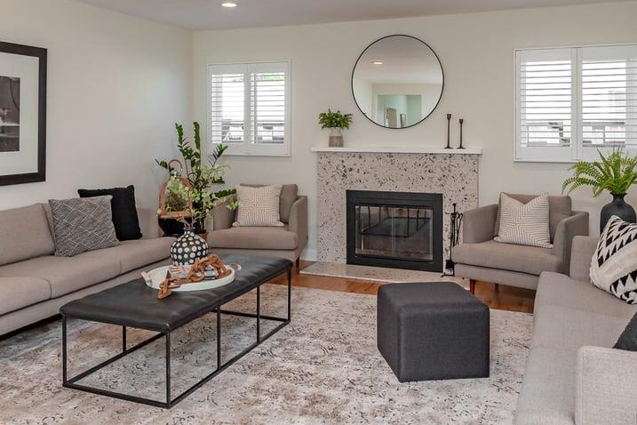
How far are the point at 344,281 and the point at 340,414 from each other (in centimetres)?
283

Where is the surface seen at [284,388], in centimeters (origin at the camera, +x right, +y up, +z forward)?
(-19, -95, 347)

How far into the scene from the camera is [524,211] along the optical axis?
5.35m

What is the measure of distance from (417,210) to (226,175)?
220 centimetres

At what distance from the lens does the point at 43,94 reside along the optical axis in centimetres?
497

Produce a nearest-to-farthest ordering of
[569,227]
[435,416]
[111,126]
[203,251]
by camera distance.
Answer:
1. [435,416]
2. [203,251]
3. [569,227]
4. [111,126]

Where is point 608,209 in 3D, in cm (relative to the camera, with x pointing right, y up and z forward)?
(228, 3, 497)

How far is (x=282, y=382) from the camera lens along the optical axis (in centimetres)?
354

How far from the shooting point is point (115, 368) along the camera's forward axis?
370 cm

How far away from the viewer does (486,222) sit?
5.51 metres

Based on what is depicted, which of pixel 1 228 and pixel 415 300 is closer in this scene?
pixel 415 300

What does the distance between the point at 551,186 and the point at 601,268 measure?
2.10 meters

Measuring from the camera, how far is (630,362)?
198 centimetres

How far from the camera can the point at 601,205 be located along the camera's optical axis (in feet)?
18.7

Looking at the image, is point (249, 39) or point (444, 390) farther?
point (249, 39)

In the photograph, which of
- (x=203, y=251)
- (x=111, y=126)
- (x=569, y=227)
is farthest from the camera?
(x=111, y=126)

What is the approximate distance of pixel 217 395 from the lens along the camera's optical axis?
11.0ft

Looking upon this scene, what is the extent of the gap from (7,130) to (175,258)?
6.71 ft

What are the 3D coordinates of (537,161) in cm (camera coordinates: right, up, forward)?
(204, 48, 583)

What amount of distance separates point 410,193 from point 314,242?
121 centimetres

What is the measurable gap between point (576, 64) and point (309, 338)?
11.6 ft

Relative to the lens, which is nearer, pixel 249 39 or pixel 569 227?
pixel 569 227

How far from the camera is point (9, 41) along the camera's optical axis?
4.68m
